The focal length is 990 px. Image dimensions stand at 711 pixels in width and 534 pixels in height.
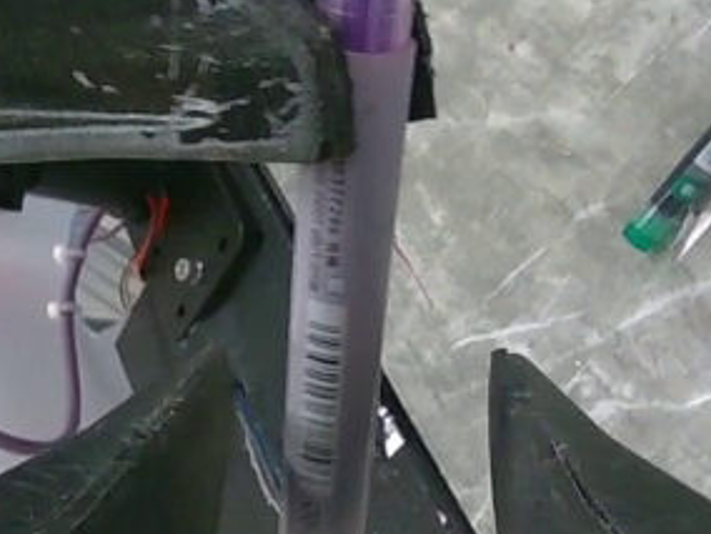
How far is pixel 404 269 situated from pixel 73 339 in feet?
0.803

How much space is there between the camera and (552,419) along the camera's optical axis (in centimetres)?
10.9

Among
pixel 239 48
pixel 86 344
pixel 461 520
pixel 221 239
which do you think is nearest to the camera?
pixel 239 48

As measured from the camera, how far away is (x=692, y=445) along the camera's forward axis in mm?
257

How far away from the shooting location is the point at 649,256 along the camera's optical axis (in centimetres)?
27.5

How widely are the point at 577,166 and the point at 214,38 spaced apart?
216 millimetres

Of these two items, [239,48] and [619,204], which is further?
[619,204]

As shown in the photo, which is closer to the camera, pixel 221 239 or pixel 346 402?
pixel 346 402

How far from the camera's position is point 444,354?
0.331 meters

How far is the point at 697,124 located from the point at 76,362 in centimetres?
36.0

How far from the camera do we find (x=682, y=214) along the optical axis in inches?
10.44

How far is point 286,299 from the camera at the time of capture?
1.303 ft

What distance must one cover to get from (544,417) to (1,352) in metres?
0.553

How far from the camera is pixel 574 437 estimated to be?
10.3 cm

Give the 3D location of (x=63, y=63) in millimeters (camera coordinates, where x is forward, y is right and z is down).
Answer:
(110, -32, -23)

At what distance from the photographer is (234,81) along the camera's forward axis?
9.9 centimetres

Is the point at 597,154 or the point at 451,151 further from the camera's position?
the point at 451,151

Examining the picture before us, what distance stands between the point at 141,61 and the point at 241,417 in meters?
0.312

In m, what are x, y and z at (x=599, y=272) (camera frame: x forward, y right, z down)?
(0.287, 0.072, 0.001)

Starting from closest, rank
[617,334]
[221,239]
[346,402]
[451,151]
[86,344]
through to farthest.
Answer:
1. [346,402]
2. [617,334]
3. [451,151]
4. [221,239]
5. [86,344]

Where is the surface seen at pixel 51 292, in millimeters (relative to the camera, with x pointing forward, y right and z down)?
(564, -172, 14)

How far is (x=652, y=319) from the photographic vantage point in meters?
0.272

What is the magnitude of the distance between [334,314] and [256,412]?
29.5 centimetres
